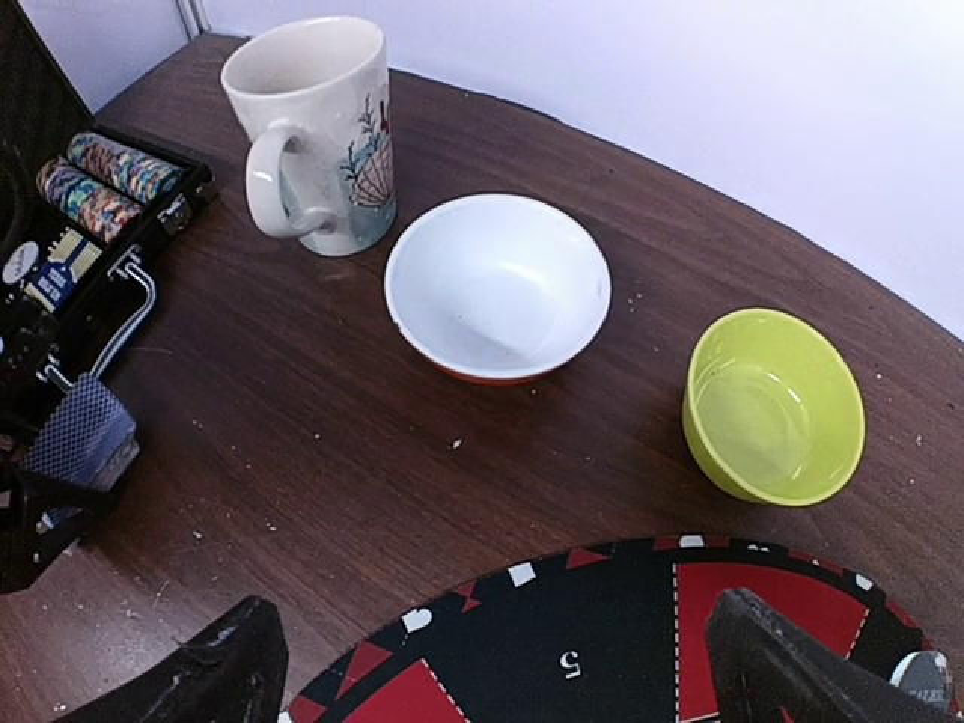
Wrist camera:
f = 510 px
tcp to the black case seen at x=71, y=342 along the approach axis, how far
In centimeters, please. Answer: 20.0 centimeters
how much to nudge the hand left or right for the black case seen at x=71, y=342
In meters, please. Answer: 0.300 meters to the left
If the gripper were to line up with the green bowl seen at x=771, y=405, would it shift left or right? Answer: right
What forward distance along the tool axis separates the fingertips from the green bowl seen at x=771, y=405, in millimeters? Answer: 180 millimeters
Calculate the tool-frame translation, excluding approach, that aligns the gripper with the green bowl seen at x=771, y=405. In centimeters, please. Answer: 17.0 centimeters to the right; 5.0 centimeters down
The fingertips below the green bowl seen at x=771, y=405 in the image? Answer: yes
